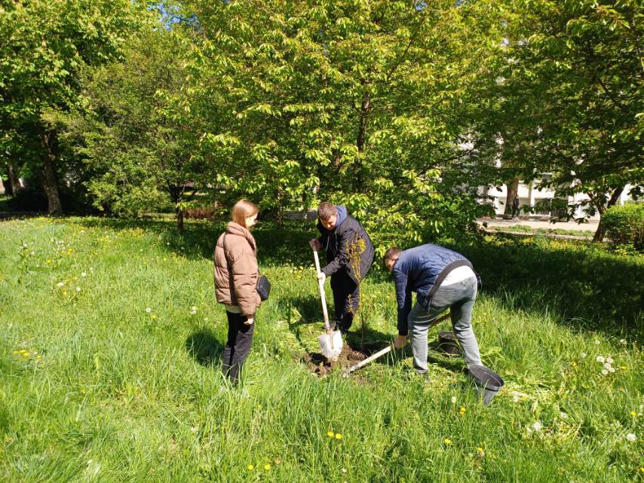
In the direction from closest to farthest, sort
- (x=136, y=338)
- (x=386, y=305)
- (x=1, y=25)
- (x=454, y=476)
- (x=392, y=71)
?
(x=454, y=476)
(x=136, y=338)
(x=386, y=305)
(x=392, y=71)
(x=1, y=25)

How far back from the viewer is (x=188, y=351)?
3740 millimetres

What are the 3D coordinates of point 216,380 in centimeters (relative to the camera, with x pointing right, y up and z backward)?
(-88, -117, -318)

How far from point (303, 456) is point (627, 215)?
14258 millimetres

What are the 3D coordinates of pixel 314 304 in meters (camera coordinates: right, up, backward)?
(-0.12, -0.96, -5.73)

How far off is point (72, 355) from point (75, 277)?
2.67 m

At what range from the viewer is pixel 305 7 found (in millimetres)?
7062

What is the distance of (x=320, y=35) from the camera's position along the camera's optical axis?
295 inches

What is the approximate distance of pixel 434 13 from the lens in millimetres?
6715

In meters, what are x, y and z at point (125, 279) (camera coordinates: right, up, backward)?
(-2.99, -0.57, -5.77)

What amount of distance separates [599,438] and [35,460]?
12.4 feet

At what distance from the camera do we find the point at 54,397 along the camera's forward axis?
285 cm

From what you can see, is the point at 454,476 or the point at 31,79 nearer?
the point at 454,476

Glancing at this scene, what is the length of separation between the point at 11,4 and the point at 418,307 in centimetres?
1771

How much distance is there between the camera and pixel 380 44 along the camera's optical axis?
6.50 meters

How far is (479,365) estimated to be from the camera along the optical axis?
3.54m

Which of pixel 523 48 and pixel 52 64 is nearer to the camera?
pixel 523 48

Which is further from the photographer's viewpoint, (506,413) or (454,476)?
(506,413)

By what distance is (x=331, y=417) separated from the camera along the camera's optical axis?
279 centimetres

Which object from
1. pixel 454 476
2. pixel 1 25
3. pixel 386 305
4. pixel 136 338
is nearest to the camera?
pixel 454 476

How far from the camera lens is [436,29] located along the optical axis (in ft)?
22.5

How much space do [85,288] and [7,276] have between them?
59.4 inches

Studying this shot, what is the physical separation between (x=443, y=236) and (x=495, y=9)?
468 cm
